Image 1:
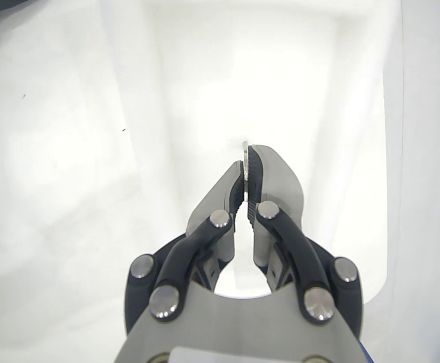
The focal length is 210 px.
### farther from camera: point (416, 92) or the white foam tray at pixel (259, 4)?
point (416, 92)

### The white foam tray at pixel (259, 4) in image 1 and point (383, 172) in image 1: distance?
21.9 centimetres

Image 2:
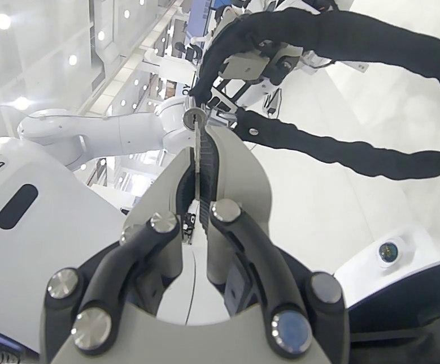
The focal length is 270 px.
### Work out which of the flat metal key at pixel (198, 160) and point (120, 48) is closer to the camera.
the flat metal key at pixel (198, 160)

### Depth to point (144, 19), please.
589.5 centimetres

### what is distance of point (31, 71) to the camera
363.5 centimetres

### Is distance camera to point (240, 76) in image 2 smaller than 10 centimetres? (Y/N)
N

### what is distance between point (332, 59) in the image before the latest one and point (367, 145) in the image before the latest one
10.1 centimetres

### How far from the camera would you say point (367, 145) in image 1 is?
20.7 centimetres

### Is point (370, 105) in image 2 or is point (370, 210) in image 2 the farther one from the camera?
point (370, 210) in image 2

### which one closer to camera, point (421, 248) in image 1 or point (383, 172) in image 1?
point (383, 172) in image 1

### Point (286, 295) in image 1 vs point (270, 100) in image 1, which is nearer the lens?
point (286, 295) in image 1

